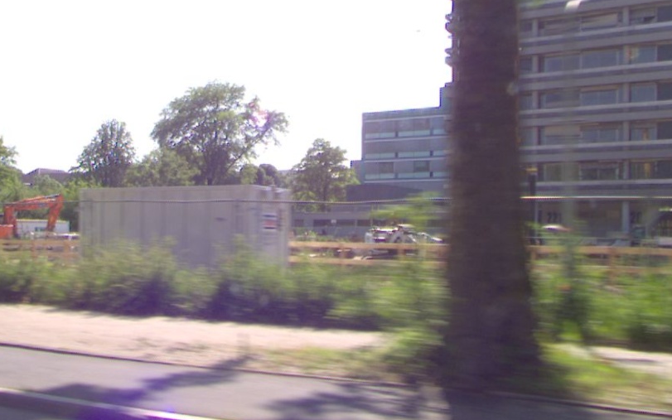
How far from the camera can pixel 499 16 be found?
8.27 m

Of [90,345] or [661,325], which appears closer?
[90,345]

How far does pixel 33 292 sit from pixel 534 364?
9.86m

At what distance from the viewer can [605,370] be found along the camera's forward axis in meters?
8.09

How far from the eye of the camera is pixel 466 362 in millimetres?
7772

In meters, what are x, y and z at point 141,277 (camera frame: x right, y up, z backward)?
(-3.32, -1.11, -13.56)

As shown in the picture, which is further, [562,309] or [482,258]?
[562,309]

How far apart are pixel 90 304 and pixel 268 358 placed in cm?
603

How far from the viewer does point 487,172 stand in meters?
8.14

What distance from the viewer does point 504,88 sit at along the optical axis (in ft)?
27.0

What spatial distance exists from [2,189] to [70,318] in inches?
2730

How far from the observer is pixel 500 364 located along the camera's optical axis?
777 centimetres

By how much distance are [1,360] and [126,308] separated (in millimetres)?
4870

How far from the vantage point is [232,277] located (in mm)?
13026

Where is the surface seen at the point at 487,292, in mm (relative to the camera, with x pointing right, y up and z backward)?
(1395, -747, -7991)

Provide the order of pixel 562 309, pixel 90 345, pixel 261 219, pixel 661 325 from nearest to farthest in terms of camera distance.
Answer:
1. pixel 90 345
2. pixel 661 325
3. pixel 562 309
4. pixel 261 219

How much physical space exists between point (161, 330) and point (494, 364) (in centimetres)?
502

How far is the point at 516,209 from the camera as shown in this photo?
8.13 metres

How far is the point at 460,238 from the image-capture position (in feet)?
26.9

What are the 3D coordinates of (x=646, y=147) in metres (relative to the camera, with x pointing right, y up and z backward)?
(29.61, 5.83, -84.76)

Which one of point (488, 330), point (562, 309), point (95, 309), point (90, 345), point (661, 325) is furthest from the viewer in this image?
point (95, 309)

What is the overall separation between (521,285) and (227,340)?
391 centimetres
